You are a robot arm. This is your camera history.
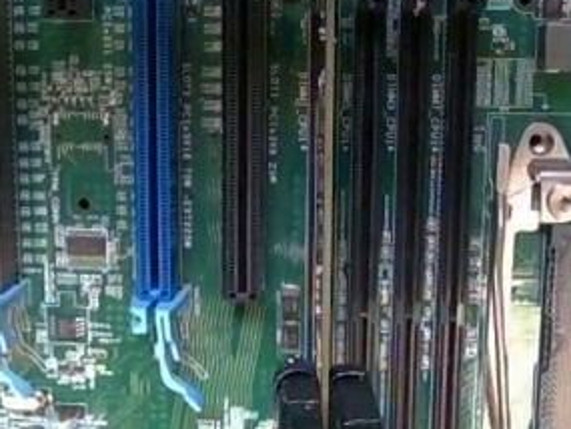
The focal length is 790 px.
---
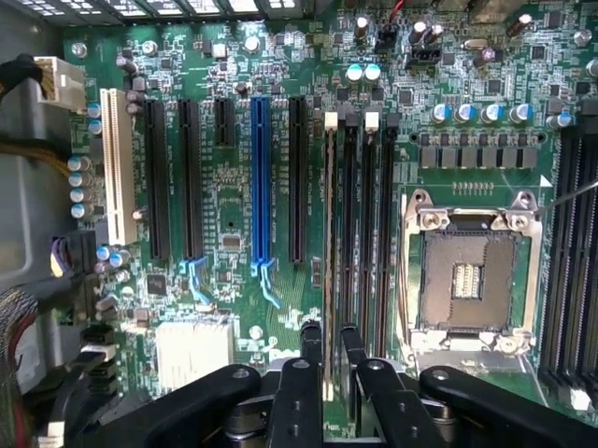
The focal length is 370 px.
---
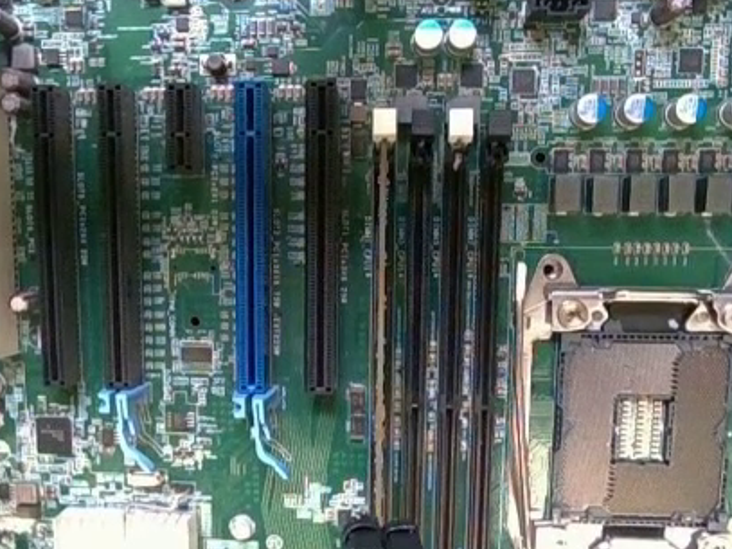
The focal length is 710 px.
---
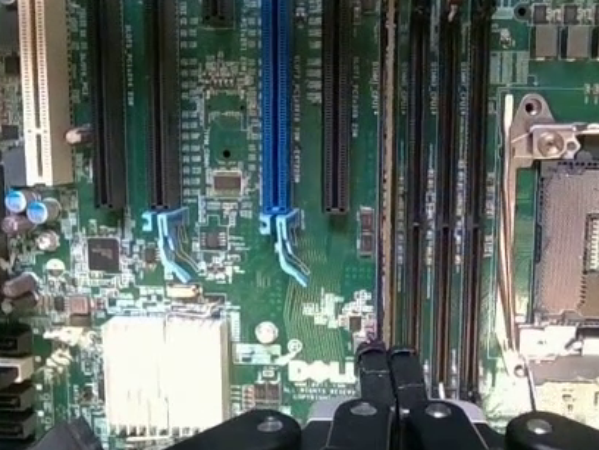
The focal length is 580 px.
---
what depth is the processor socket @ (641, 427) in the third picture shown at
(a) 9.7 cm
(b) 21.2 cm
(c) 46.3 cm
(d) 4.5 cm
b
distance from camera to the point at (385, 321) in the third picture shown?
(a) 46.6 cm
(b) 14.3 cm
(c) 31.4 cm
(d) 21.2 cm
d
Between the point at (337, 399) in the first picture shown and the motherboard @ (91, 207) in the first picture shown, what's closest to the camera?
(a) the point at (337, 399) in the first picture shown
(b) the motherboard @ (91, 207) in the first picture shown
a
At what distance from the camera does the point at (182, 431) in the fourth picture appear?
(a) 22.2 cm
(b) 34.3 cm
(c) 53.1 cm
a
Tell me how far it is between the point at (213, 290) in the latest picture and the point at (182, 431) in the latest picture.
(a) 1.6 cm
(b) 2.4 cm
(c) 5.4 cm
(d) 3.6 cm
c
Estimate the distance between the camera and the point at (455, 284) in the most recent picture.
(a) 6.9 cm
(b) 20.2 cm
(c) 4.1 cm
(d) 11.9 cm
b
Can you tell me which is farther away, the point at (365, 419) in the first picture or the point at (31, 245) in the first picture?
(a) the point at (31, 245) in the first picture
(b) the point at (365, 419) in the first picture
a
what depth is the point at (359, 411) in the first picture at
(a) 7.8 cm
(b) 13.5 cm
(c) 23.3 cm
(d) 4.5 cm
b
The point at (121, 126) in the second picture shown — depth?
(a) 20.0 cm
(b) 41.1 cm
a
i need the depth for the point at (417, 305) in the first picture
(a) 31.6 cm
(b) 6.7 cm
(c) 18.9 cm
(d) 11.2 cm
c
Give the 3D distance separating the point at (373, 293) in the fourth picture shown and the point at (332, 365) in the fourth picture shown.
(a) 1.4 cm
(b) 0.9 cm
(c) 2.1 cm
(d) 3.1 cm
d
